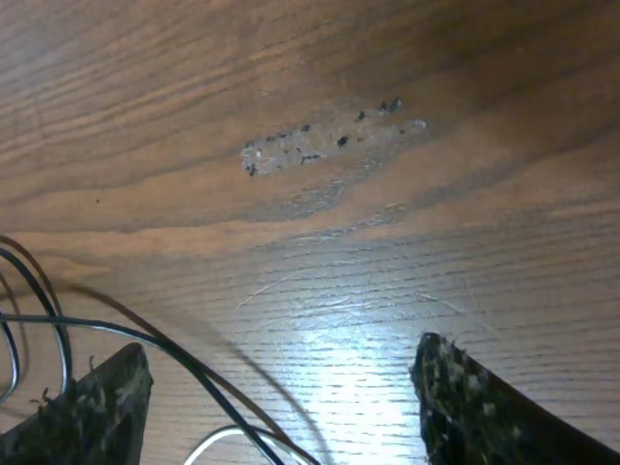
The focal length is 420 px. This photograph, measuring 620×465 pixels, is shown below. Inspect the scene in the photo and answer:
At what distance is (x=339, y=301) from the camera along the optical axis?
0.627 feet

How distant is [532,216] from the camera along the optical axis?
0.162m

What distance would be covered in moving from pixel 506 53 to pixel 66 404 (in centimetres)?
16.9

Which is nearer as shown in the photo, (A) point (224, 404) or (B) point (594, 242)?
(B) point (594, 242)

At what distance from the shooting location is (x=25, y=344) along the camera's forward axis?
0.268 metres

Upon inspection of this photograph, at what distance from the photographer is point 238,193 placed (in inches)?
7.80

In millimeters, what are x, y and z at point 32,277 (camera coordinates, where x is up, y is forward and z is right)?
(-29, 254, -179)

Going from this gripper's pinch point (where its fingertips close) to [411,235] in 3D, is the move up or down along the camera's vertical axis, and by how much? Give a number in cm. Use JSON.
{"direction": "up", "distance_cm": 3.3}

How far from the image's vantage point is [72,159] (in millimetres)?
228

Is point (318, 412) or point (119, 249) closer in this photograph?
point (318, 412)

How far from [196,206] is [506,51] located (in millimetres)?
146

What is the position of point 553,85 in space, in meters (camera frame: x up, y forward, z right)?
(0.051, 0.153, 0.084)

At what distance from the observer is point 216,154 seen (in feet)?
0.651

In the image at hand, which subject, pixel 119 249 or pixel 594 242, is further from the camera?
pixel 119 249

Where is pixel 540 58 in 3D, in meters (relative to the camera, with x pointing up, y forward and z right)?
(0.061, 0.153, 0.080)

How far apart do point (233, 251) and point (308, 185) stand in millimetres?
51

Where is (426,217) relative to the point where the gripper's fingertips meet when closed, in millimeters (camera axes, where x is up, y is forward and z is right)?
(40, 79, 56)

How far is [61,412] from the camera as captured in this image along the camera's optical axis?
6.1 centimetres

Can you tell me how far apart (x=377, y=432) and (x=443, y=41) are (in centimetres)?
16.8

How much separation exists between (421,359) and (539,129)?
0.105m

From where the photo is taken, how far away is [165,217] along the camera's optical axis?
214mm

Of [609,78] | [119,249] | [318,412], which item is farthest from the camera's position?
[119,249]

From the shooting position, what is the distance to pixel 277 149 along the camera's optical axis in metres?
0.189

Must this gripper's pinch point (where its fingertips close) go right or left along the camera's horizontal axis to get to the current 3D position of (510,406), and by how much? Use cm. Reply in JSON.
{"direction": "right", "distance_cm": 3.9}

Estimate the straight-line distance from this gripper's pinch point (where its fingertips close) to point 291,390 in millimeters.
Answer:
121

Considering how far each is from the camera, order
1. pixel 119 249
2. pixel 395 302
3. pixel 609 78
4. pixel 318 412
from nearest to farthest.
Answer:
pixel 609 78 < pixel 395 302 < pixel 318 412 < pixel 119 249

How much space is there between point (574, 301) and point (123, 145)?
0.215m
